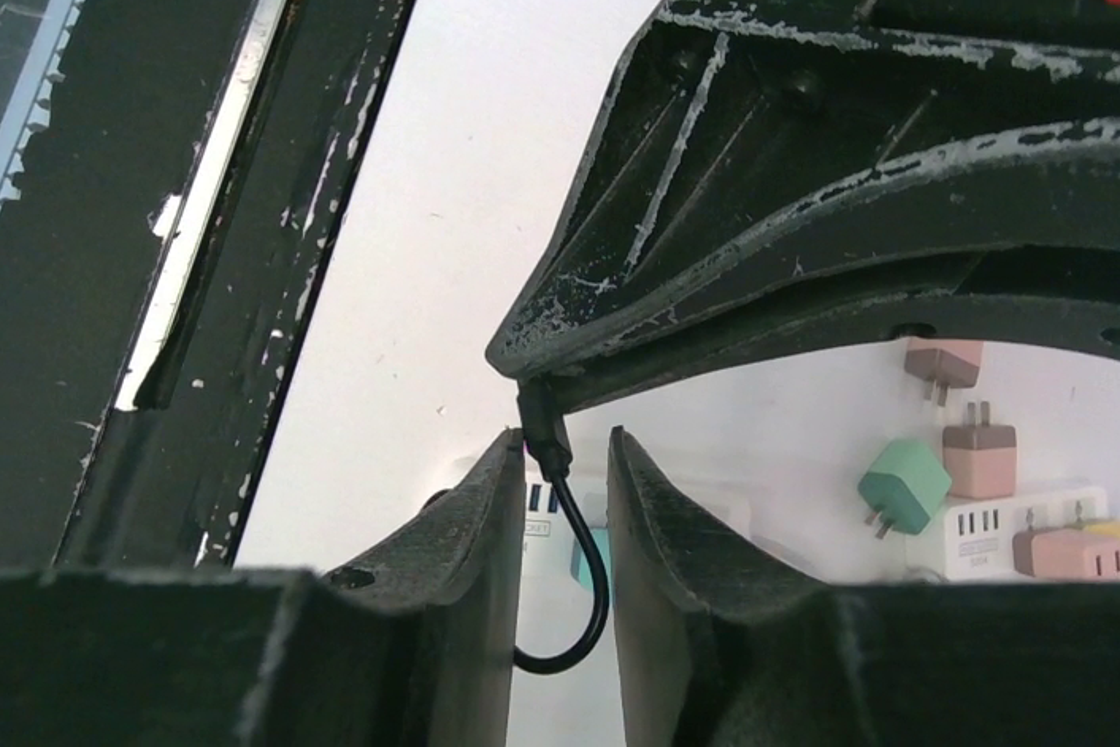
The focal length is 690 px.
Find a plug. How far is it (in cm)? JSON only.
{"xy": [976, 441], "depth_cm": 43.7}
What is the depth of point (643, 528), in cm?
9.2
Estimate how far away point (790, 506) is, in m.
0.41
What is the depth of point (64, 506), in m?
0.27
